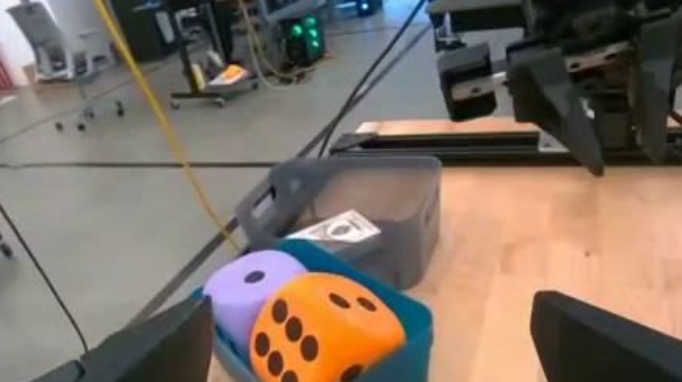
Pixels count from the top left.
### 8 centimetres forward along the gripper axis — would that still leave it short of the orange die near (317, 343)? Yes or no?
yes

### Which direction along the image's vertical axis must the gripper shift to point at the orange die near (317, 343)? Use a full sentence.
Pointing the TCP at the orange die near (317, 343) means moving it in the image down.

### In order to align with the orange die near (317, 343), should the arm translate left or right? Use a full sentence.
Aligning the TCP with the orange die near (317, 343) requires a shift to the left.

